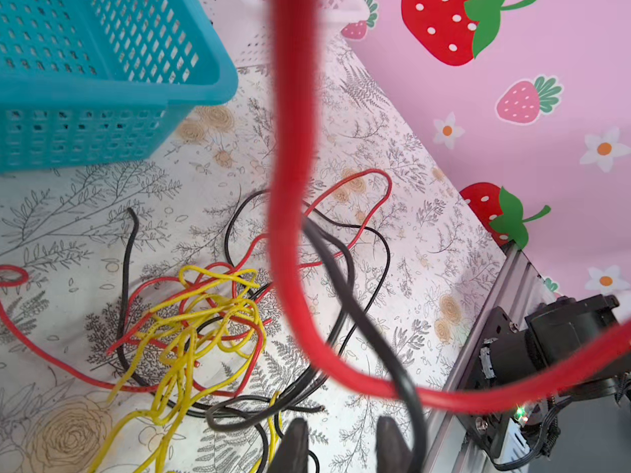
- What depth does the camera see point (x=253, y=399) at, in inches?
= 10.0
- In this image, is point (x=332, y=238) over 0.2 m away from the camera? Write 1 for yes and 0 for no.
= 1
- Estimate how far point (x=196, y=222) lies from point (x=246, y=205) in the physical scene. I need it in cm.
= 5.2
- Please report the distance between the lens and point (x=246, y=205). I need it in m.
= 0.337
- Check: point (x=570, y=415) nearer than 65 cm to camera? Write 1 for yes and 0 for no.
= 1
